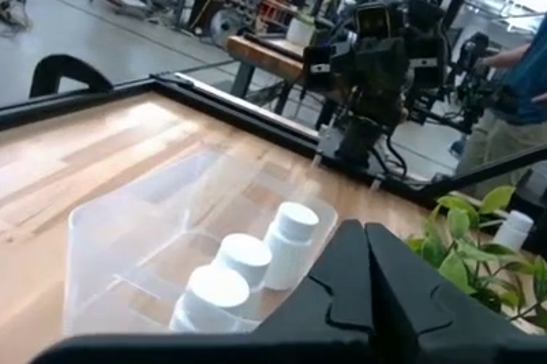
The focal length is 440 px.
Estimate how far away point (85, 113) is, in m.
0.577
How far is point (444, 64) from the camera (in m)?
0.533
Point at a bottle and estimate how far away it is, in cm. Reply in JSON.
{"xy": [292, 226], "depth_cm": 36.7}
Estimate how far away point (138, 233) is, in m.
0.355
